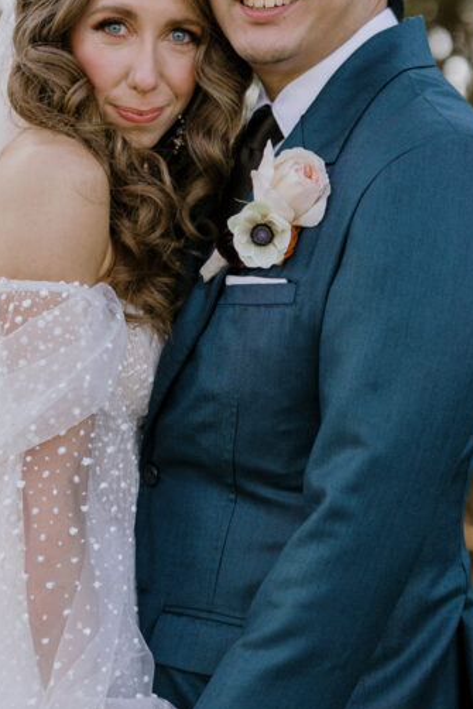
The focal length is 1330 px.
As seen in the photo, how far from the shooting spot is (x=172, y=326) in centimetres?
243

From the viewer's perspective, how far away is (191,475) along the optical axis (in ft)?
7.62

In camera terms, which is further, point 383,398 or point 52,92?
point 52,92

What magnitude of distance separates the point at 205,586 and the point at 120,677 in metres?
0.23

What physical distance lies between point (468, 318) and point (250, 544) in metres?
0.54

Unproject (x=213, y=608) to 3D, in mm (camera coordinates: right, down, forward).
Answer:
(-38, 426, 2257)

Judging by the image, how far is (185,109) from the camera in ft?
8.81

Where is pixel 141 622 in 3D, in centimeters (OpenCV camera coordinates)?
(-17, 48, 241)

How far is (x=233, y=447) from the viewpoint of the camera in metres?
2.22

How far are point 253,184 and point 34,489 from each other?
648 mm

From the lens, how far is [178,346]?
231 cm

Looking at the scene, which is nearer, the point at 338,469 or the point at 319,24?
the point at 338,469

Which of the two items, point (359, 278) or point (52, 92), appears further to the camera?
point (52, 92)

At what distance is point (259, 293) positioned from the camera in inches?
86.7

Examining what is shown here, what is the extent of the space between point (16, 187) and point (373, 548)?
0.88 meters

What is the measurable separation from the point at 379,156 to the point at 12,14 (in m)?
0.91

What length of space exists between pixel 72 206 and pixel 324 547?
741 millimetres

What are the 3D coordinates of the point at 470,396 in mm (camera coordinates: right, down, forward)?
(347, 61, 1988)

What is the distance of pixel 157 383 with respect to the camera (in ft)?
7.76

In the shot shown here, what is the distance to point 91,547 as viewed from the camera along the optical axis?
2.37 metres

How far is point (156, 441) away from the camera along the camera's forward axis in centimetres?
238
